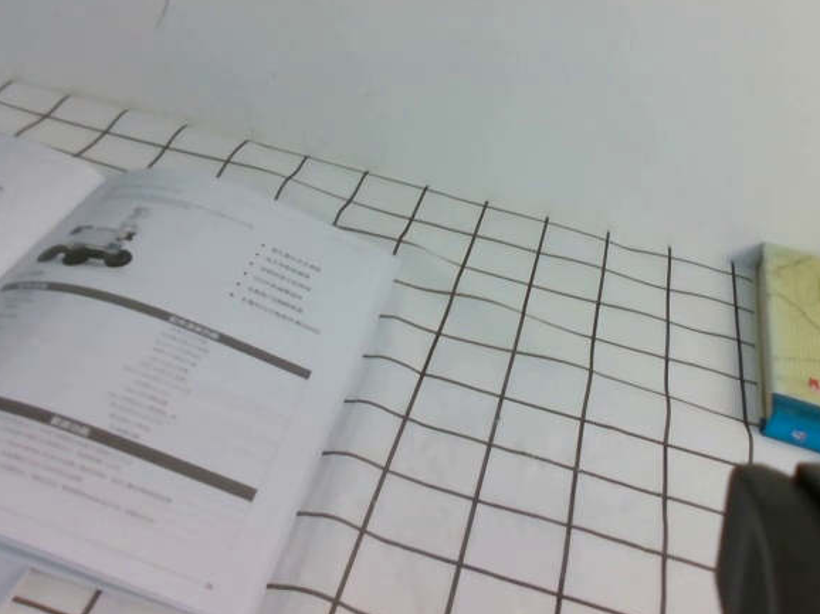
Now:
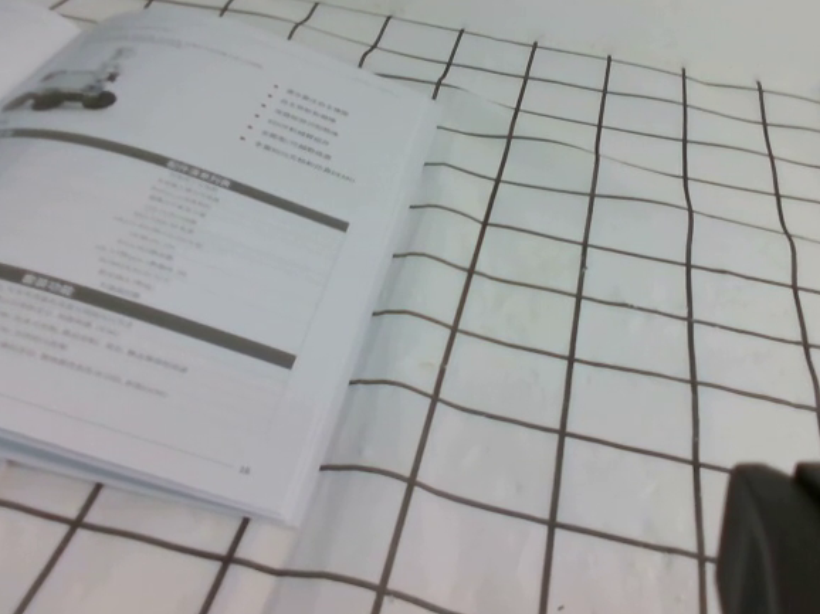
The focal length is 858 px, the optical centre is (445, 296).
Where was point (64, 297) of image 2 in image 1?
[82, 437]
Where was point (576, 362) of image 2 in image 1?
[479, 503]
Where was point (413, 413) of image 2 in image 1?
[344, 543]
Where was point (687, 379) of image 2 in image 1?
[564, 522]
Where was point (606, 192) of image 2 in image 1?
[525, 349]
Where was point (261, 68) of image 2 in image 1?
[252, 228]
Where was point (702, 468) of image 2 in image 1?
[564, 599]
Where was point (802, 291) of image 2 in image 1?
[670, 448]
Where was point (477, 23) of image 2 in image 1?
[439, 182]
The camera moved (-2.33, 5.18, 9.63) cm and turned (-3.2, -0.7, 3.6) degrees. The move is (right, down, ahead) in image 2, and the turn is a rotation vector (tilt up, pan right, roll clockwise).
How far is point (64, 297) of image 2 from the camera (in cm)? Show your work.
Same point in image 1: (82, 437)
Lens distortion: small
Without the rotation = (82, 437) rotated by (3.2, 0.7, -3.6) degrees = (105, 409)
Shift in y = 409 - 297 = 112 px
Pixels from centre = 409 - 296 = 113 px
Depth = (focal length * move down - pixels from centre * move ahead) / shift = (858 * 5.18 - 113 * 9.63) / 112 = (4444.44 - 1088.19) / 112 = 3356.25 / 112 = 30.0 cm
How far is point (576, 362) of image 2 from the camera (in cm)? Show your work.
Same point in image 1: (479, 503)
Lens distortion: small
Without the rotation = (479, 503) rotated by (3.2, 0.7, -3.6) degrees = (500, 450)
Shift in y = 450 - 362 = 88 px
Pixels from centre = 450 - 296 = 154 px
Depth = (focal length * move down - pixels from centre * move ahead) / shift = (858 * 5.18 - 154 * 9.63) / 88 = (4444.44 - 1483.02) / 88 = 2961.42 / 88 = 33.7 cm
